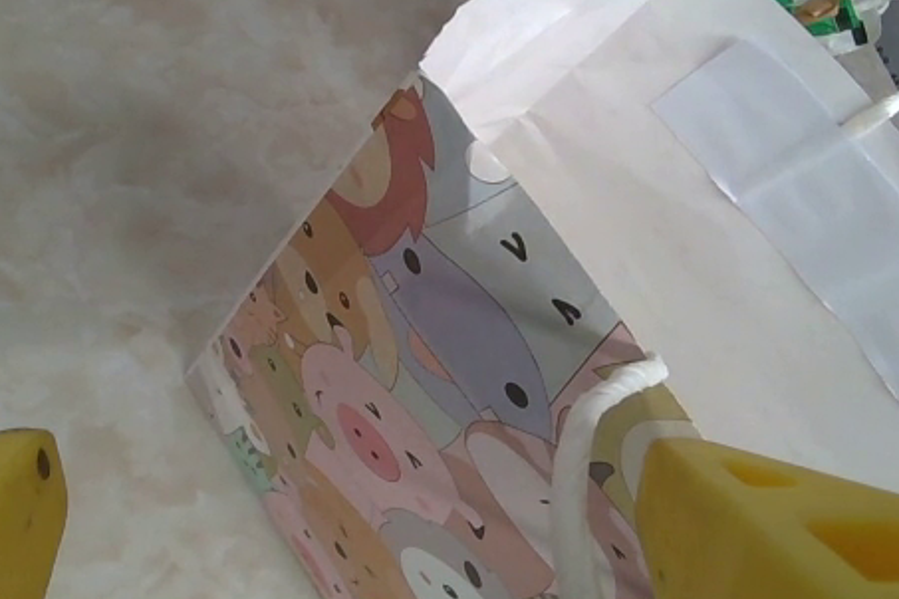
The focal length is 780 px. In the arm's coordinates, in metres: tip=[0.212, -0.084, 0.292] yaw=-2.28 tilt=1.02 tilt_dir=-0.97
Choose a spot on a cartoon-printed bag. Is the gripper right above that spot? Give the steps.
Cartoon-printed bag: at (391, 379)
Going straight down, the gripper lands at: (86, 576)
Offset right in the picture ≈ 0.051 m
Offset up in the picture ≈ 0.039 m
Picture right, in the arm's axes = (cos(yaw), sin(yaw)) = (cos(-2.28), sin(-2.28)) = (-0.651, -0.759)
Picture up, in the arm's axes = (-sin(yaw), cos(yaw)) = (0.759, -0.651)
Move = offset right × picture right + offset up × picture up = 0.051 × (-0.651, -0.759) + 0.039 × (0.759, -0.651) = (-0.004, -0.064) m
Target = tip + move = (0.212, -0.084) + (-0.004, -0.064) = (0.208, -0.148) m
Length of the move = √((-0.004)² + (-0.064)²) = 0.064 m
Lined up (within 0.02 m)? 0.064 ≥ 0.02, so no
